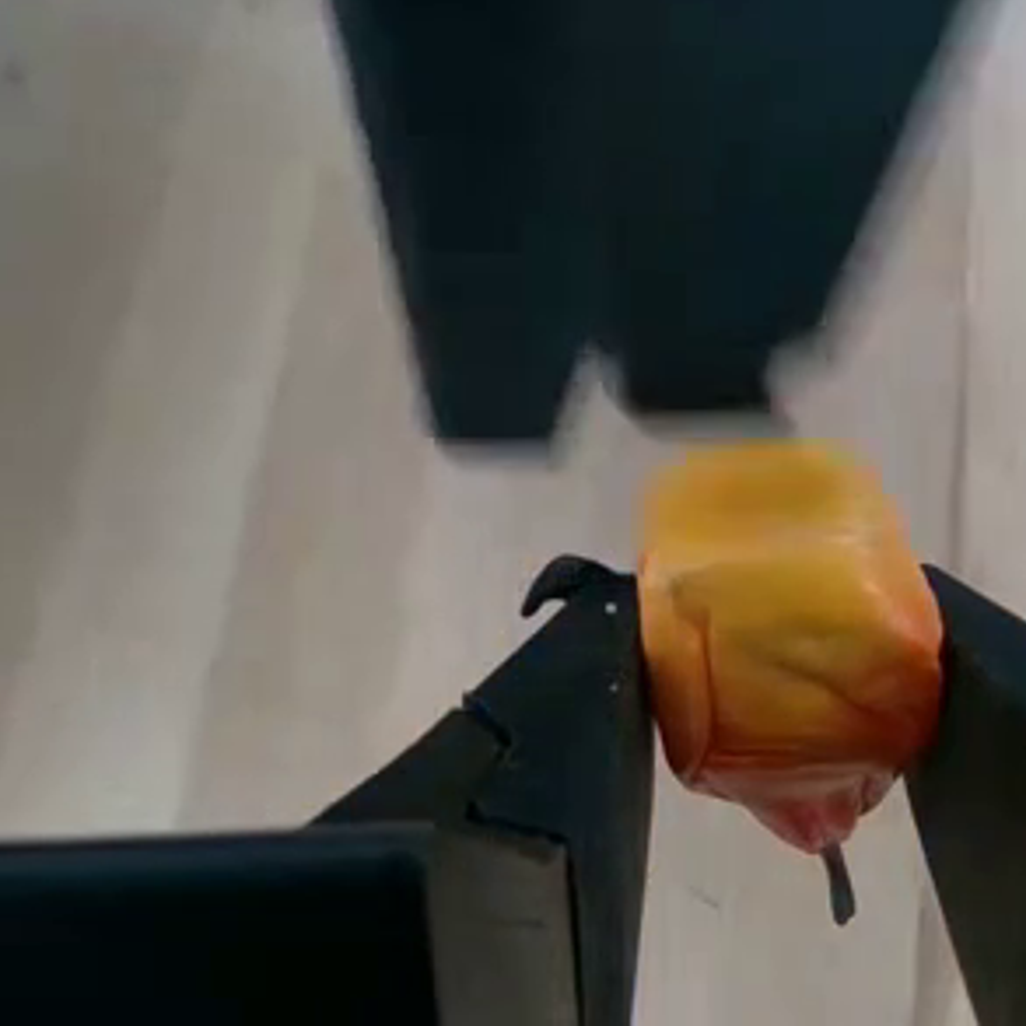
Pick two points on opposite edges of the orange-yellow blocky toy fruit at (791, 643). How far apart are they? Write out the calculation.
Actual size ≈ 3.3 cm
Opposite edges: (791, 439), (791, 845)
Size in pixels = 845 − 439 = 406 px
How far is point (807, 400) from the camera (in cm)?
31.4
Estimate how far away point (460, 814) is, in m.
0.061
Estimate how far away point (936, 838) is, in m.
0.093
